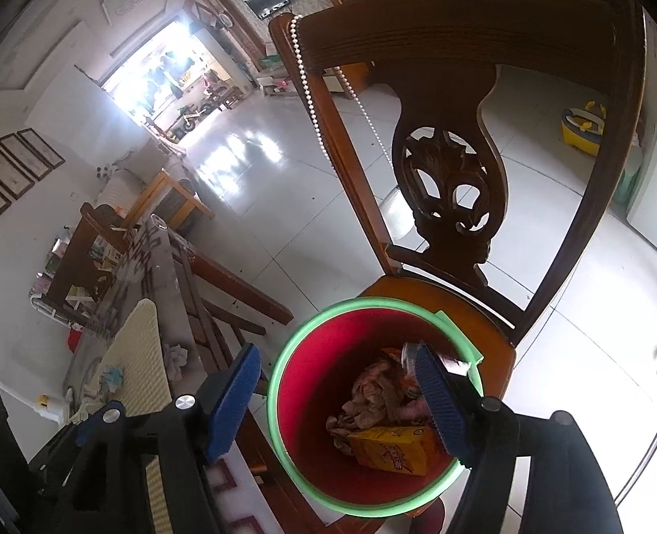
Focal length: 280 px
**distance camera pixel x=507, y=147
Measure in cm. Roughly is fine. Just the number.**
111

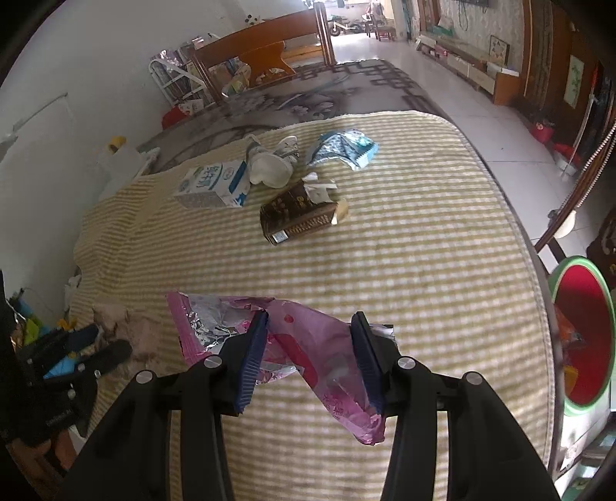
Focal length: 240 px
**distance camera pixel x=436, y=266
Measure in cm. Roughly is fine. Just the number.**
19

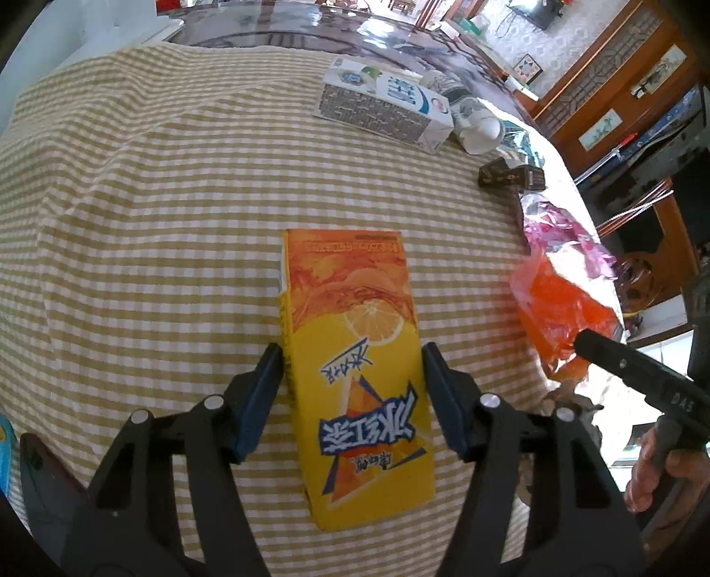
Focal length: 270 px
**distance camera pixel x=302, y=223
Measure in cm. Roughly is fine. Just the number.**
16

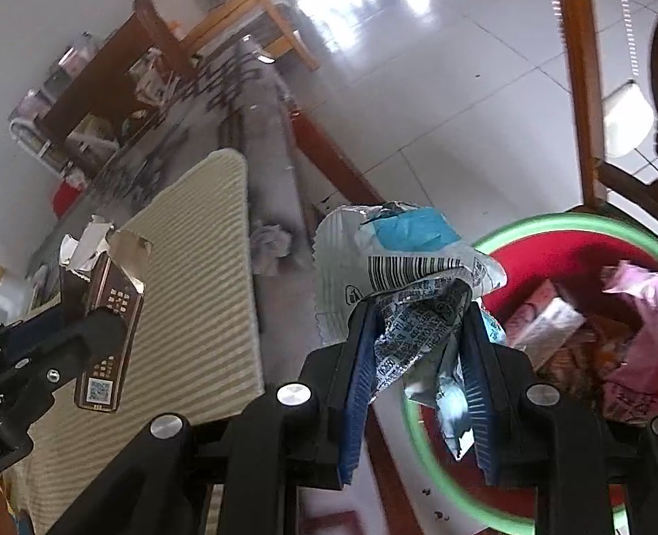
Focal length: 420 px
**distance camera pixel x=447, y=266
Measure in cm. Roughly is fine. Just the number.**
12

